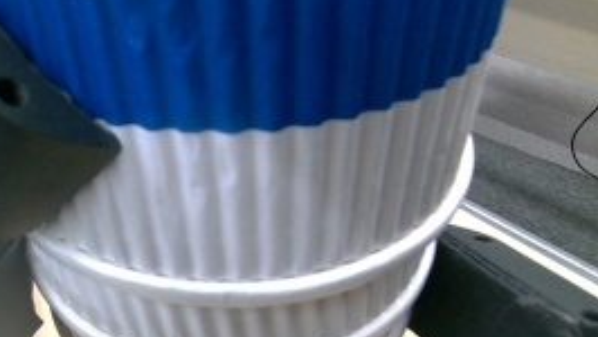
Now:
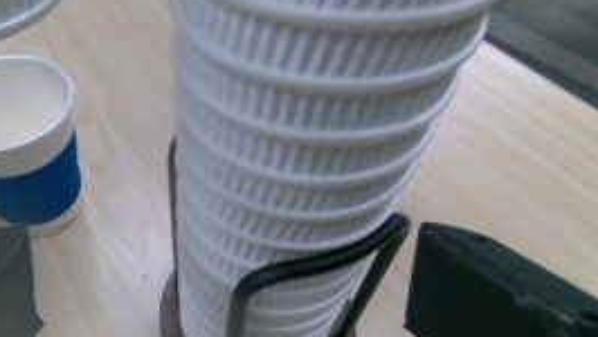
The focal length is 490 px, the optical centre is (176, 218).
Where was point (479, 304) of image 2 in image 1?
on the gripper
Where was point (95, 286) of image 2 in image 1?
out of view
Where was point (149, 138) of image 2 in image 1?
hidden
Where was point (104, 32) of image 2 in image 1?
hidden
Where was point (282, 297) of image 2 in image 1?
out of view
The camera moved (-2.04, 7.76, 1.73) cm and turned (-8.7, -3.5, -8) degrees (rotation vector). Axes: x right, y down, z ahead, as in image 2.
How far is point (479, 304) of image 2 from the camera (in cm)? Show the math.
Same point in image 1: it moves with the camera, so can't triangulate
Estimated depth ≈ 7.7 cm
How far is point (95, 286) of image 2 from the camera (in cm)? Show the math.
Same point in image 1: out of view, so can't triangulate
Estimated depth ≈ 29.7 cm
